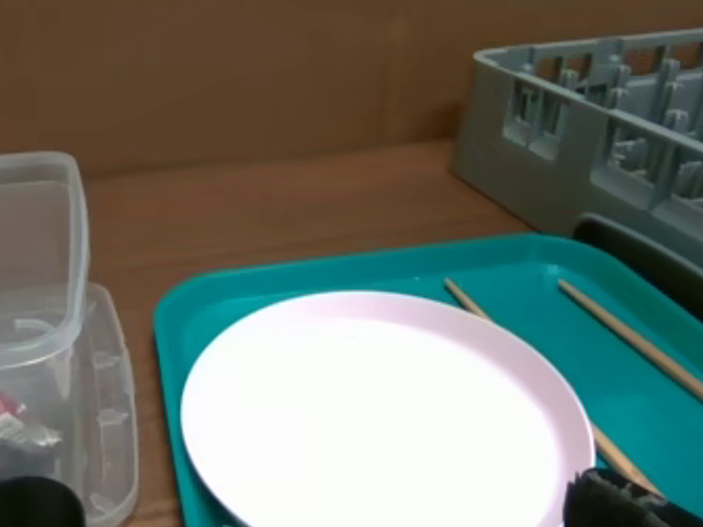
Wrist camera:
the spot at 242,521 observed depth ... 27 centimetres
measured depth of the spot at 508,343 ... 38 centimetres
foreground pick, the spot at 97,374 vs the spot at 565,225 ... the spot at 97,374
the spot at 599,158 depth from viewpoint ... 49 centimetres
farther from lens, the spot at 177,74 or the spot at 487,410 ... the spot at 177,74
